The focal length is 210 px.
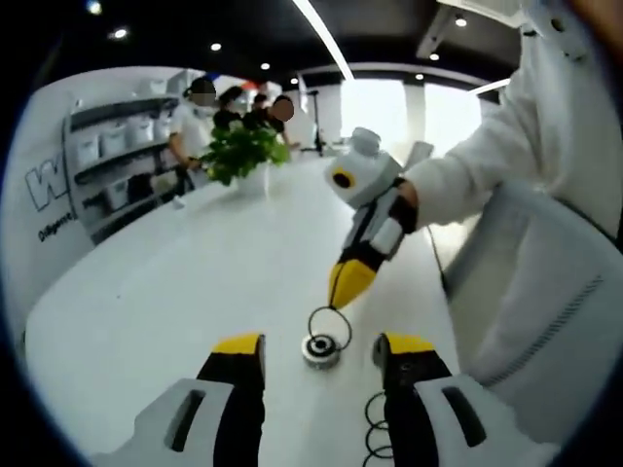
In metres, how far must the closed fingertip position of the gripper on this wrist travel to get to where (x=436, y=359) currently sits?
0.07

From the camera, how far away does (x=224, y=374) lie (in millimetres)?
66

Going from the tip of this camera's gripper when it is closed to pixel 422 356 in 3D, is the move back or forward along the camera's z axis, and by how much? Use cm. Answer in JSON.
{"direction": "back", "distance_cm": 4.5}

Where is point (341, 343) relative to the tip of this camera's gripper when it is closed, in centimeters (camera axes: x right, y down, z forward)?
(2.3, 6.4, 10.1)

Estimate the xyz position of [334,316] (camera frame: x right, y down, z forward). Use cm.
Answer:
(2.1, 10.1, 25.5)

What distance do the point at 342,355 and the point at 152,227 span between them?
2.646ft

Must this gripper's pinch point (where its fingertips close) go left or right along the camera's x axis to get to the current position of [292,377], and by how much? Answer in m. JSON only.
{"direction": "left", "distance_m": 0.030}

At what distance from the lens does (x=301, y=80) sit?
1637 mm

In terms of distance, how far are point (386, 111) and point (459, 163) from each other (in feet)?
16.93

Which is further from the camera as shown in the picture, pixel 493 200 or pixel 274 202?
pixel 274 202

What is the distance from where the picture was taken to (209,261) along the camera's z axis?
1.278ft

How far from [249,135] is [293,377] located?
0.75 m

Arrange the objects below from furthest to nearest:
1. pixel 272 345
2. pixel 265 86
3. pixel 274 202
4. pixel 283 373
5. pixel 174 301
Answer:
pixel 265 86, pixel 274 202, pixel 174 301, pixel 272 345, pixel 283 373

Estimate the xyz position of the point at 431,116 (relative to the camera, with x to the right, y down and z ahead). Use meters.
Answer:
(2.752, -2.963, 3.821)

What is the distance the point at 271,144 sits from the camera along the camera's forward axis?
0.71m

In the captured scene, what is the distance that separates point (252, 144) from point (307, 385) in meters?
0.73

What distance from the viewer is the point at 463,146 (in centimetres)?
22.2

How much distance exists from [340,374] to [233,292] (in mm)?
209

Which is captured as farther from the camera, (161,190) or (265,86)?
(265,86)

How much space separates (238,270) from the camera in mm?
355

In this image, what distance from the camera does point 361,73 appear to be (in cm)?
382.1

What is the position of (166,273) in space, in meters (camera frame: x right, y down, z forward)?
(-0.321, 0.075, 0.350)

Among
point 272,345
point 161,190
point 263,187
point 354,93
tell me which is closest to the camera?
point 272,345

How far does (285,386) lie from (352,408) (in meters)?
0.07

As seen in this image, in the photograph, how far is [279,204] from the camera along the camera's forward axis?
0.67 m

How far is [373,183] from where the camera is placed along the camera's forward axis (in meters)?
0.21

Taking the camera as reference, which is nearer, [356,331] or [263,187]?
[356,331]
